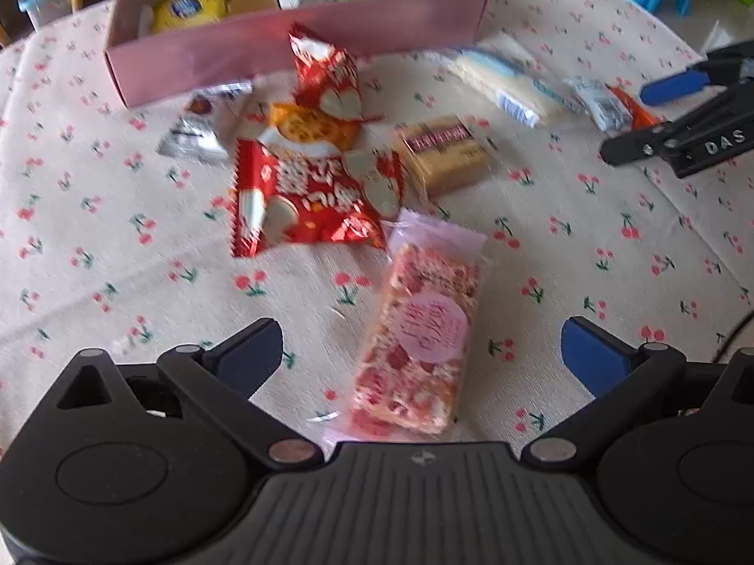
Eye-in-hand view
Prompt: Picture-wise, is the pink bar up or down from the tan biscuit pack?
1: down 2: up
Response: 1: down

Prompt: Can you confirm whether the pink bar is narrower than 0.01 m?
1: Yes 2: No
Response: 2: No

